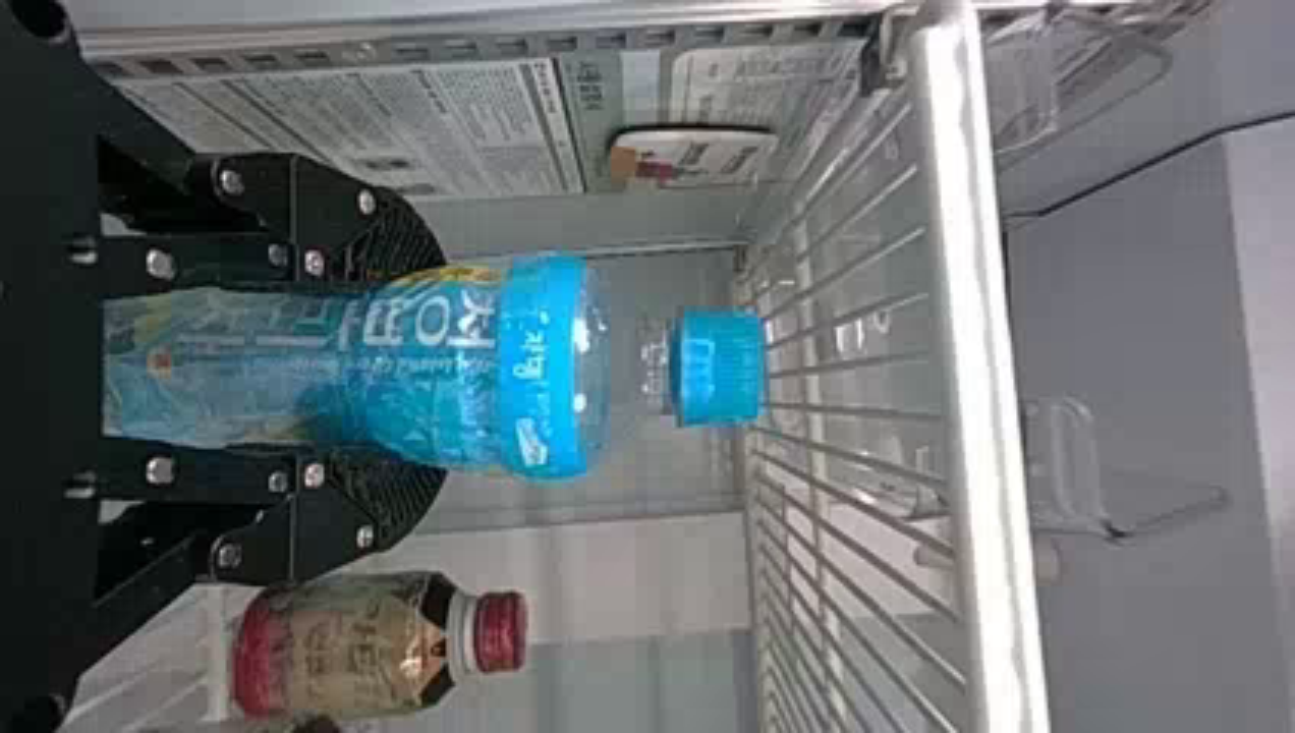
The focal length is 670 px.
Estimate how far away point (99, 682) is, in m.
0.242
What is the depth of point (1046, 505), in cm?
15.9
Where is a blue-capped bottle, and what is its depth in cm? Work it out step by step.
Location: (447, 368)
Edges: (433, 270), (433, 462)
Apparent size = 462 - 270 = 192 px
True size ~ 4.4 cm
Depth = focal length * true size / apparent size = 670 * 4.4 / 192 = 15.4 cm
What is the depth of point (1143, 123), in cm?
29.2
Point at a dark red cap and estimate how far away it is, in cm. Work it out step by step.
Location: (502, 606)
Edges: (500, 594), (500, 670)
Apparent size = 670 - 594 = 76 px
True size ~ 3.5 cm
Depth = focal length * true size / apparent size = 670 * 3.5 / 76 = 30.9 cm
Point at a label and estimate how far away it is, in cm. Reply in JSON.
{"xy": [447, 129], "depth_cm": 24.8}
